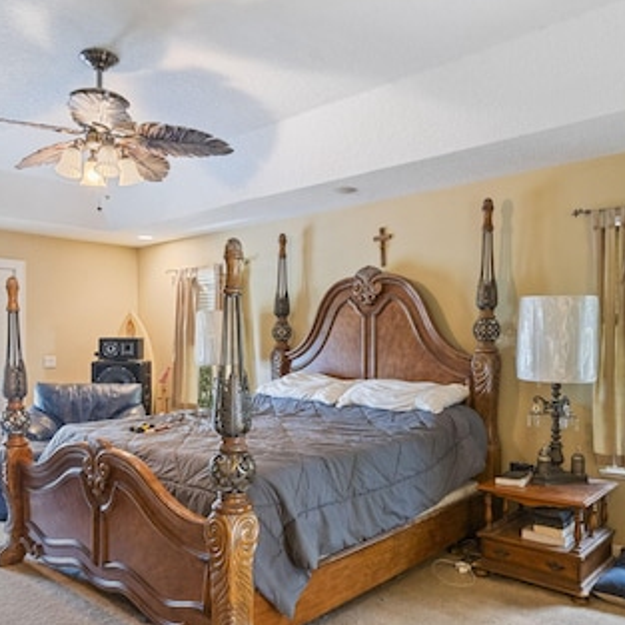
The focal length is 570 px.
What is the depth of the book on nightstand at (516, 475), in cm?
330.9
